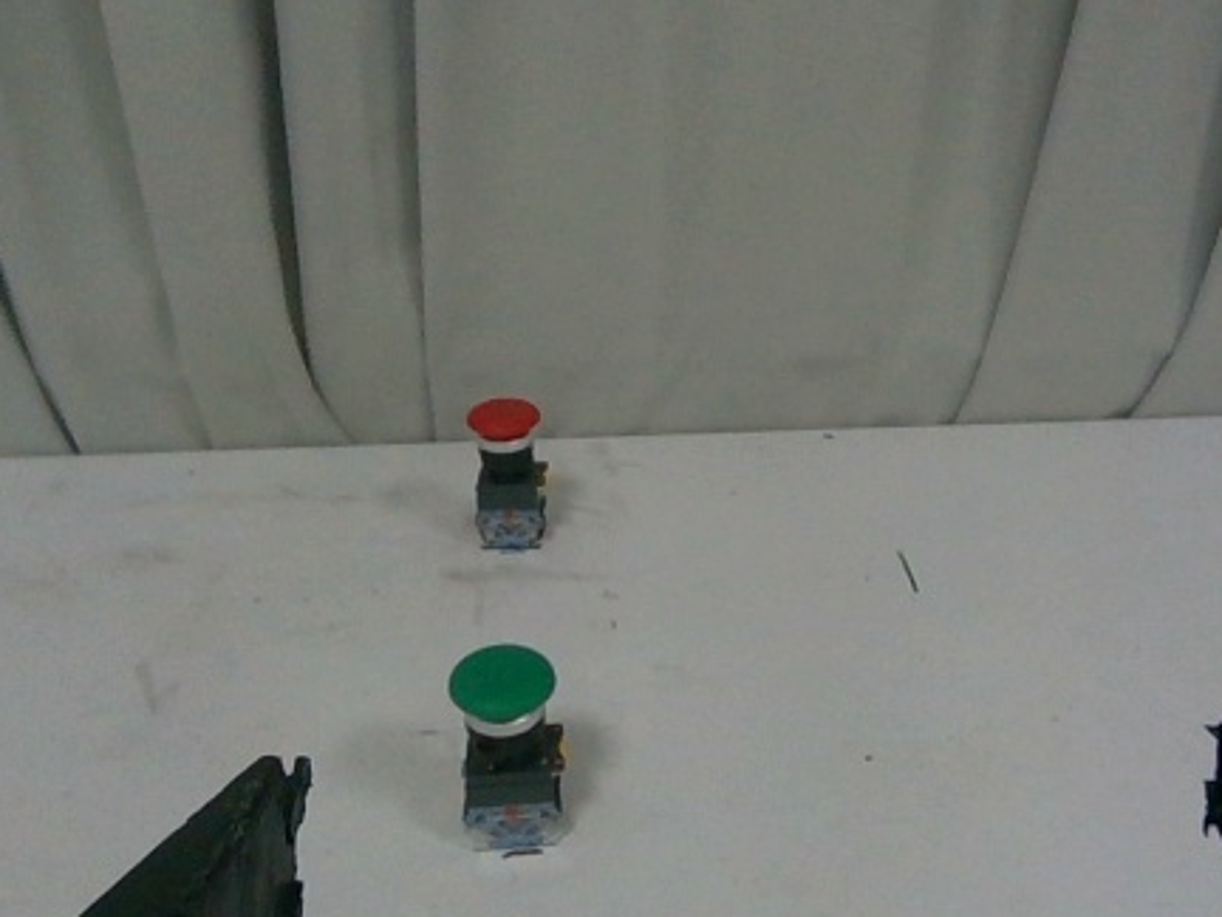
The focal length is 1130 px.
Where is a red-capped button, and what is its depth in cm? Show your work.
Pixel: (510, 417)
Opposite edges: (468, 420), (538, 420)
Size in the image = 538 − 468 = 70 px
Actual size ≈ 3.7 cm
Depth = focal length × actual size ÷ size in the image = 1130 × 3.7 ÷ 70 = 59.7 cm
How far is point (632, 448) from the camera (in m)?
0.706
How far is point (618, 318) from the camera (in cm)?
66.4
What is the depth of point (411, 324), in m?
0.662
